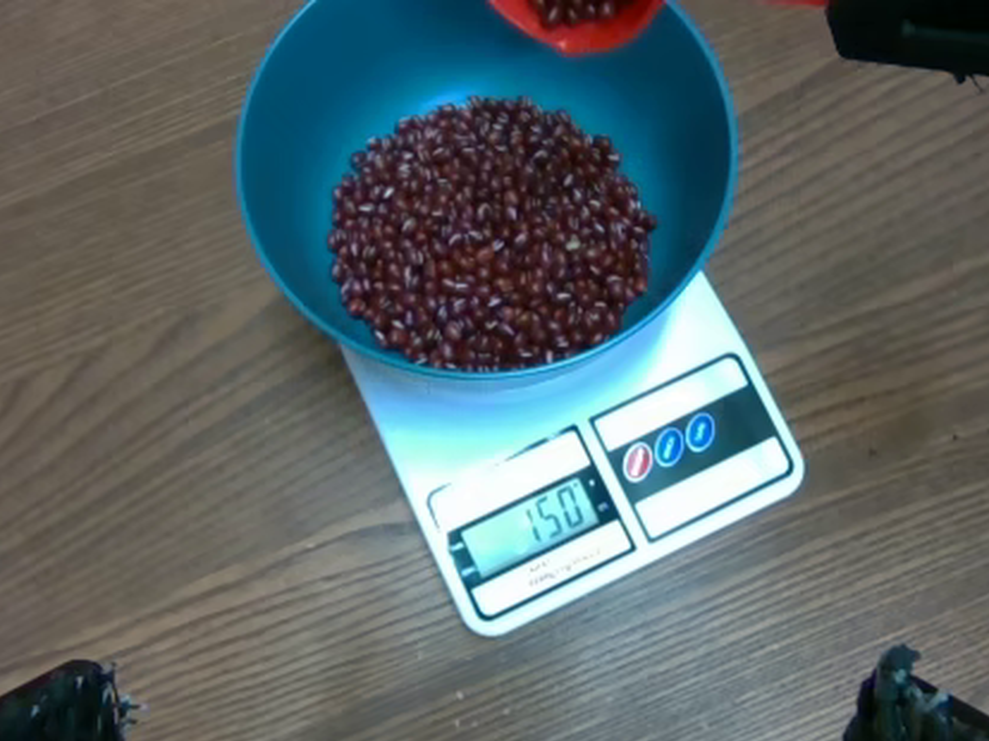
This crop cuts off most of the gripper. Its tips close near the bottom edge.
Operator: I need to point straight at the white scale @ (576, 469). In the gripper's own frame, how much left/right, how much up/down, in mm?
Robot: right by 32 mm / down by 80 mm
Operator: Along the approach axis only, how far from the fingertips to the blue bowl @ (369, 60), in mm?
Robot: roughly 266 mm
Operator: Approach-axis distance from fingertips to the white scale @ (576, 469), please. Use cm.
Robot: roughly 20.5 cm
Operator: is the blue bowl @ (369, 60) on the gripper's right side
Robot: no
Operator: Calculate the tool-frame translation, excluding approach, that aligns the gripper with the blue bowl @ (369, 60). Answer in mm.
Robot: left by 50 mm / up by 69 mm
